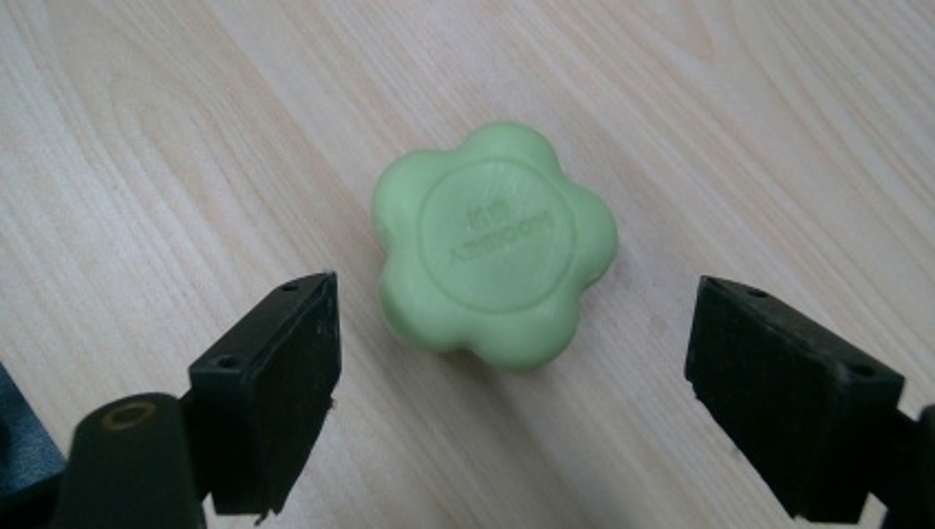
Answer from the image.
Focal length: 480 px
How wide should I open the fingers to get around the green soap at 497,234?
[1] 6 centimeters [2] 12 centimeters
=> 1
